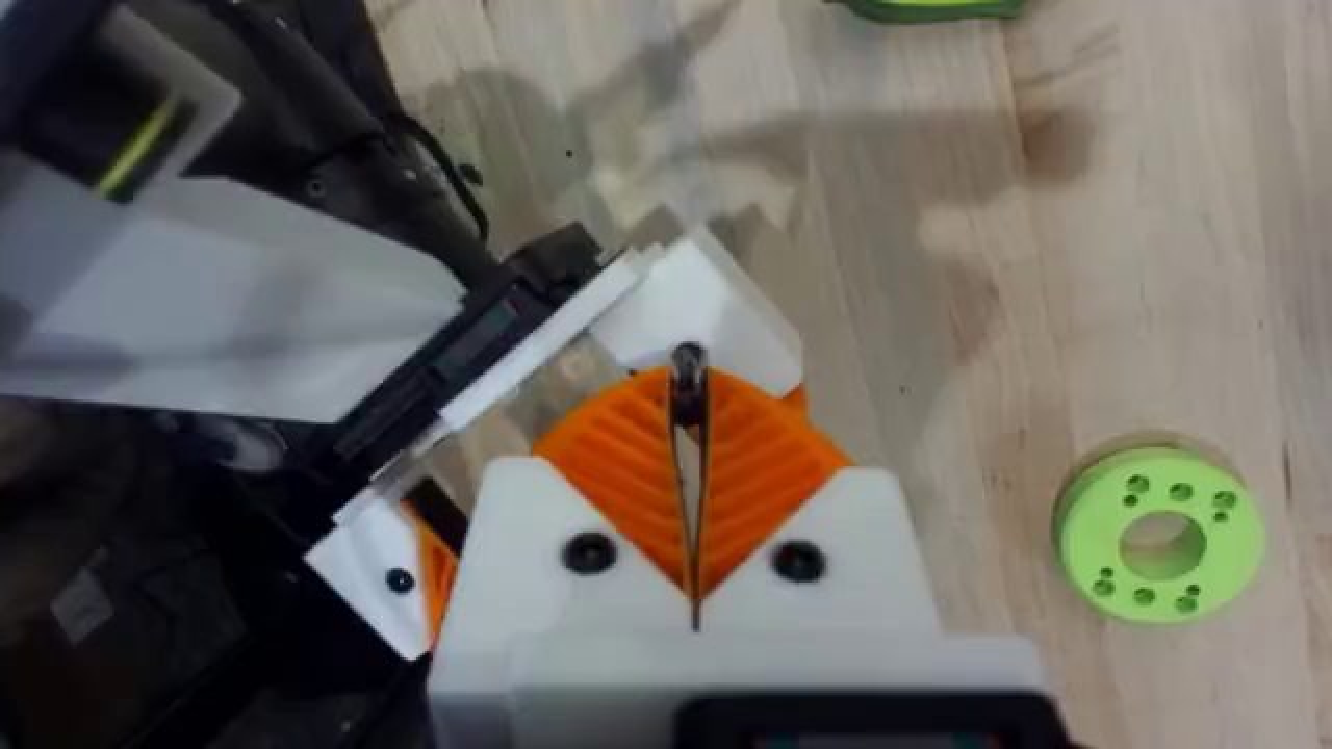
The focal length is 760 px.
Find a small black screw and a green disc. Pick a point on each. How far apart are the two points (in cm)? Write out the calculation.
Small black screw: pixel (798, 558), depth ≈ 12.5 cm
Green disc: pixel (1158, 573), depth ≈ 37.4 cm
Gap in the image plane ≈ 22.8 cm
Depth gap = 37.4 - 12.5 = 24.9 cm
Straight-line distance = √(gap in the image plane² + depth gap²) = √(22.8² + 24.9²) = 33.8 cm
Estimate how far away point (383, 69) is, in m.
0.39
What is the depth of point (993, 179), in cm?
35.4
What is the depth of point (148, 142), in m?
0.11
